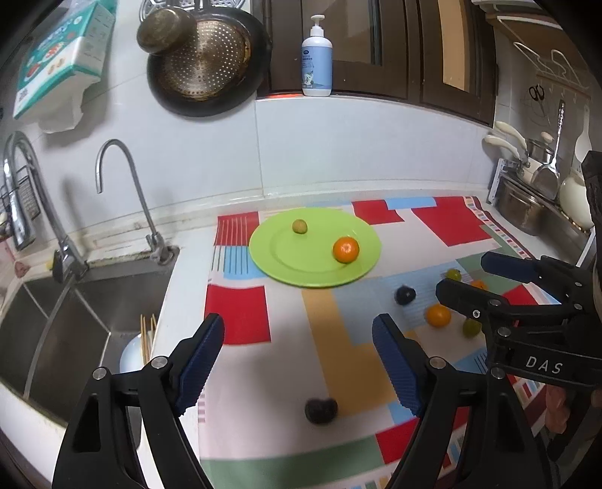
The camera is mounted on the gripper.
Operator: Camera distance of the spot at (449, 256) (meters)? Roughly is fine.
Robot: 0.36m
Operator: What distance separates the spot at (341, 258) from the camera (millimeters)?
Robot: 341mm
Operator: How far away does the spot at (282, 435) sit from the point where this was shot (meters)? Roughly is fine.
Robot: 0.17m
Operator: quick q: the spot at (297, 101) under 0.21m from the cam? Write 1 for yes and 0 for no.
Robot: 0
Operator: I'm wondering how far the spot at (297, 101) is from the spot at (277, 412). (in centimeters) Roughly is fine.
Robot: 47cm
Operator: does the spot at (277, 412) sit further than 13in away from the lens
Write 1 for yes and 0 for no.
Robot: 0
